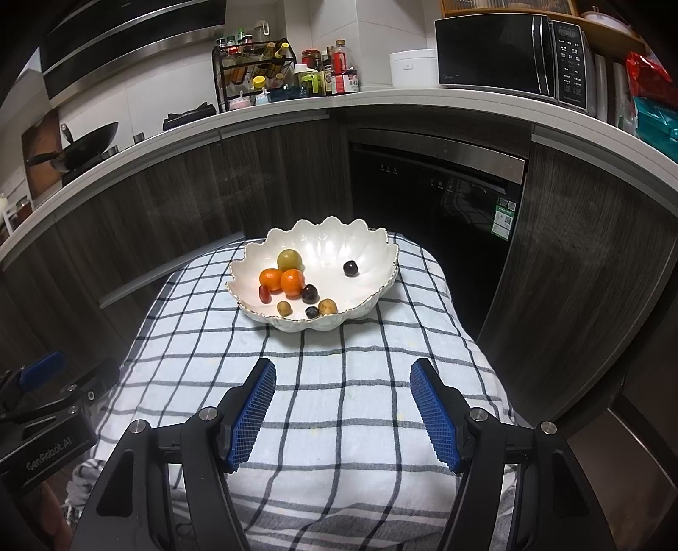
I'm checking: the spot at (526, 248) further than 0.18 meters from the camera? yes
